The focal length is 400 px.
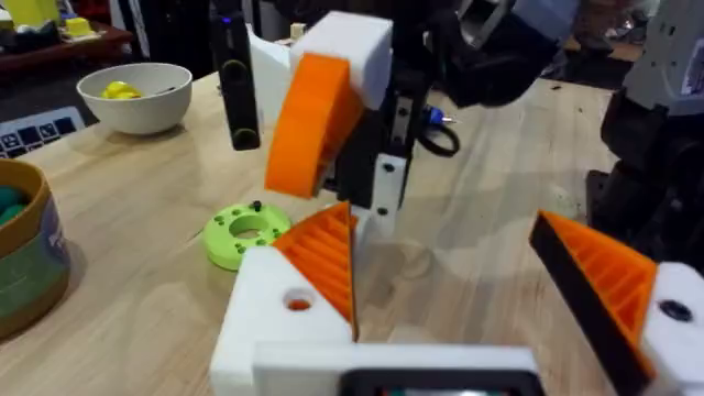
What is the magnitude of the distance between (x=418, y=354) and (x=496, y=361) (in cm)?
2.1

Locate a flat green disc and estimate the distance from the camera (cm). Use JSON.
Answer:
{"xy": [248, 233], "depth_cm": 42.5}

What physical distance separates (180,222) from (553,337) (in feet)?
1.261

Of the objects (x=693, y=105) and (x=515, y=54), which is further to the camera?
(x=693, y=105)

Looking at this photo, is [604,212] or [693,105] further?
[604,212]

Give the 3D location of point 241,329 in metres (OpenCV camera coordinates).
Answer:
(-0.032, 0.038, 0.120)

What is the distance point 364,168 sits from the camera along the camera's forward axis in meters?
0.259

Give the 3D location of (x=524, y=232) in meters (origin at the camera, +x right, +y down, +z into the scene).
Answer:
(0.197, 0.034, 0.451)

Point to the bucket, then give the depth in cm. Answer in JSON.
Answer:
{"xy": [22, 253], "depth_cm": 29.7}

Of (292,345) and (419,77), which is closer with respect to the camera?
(292,345)

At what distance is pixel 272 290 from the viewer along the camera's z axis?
133 millimetres

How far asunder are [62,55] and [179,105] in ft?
3.343

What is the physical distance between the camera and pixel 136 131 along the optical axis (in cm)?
57.0

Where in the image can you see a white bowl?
(135, 98)

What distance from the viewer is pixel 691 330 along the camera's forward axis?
128 millimetres

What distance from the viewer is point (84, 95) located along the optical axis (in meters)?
0.544

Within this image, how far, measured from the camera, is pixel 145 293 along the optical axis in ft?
1.187

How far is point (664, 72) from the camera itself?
0.340m

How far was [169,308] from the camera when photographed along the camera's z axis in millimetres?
349

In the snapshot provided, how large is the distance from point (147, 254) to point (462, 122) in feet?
1.693

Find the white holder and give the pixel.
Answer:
[354, 42]
